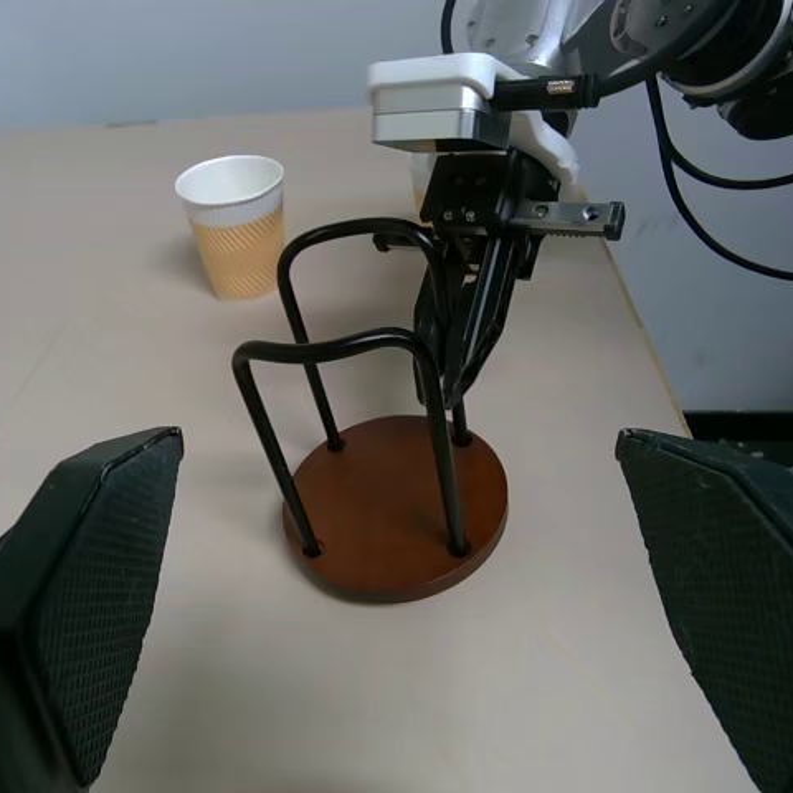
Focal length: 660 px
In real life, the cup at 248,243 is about 97 mm long.
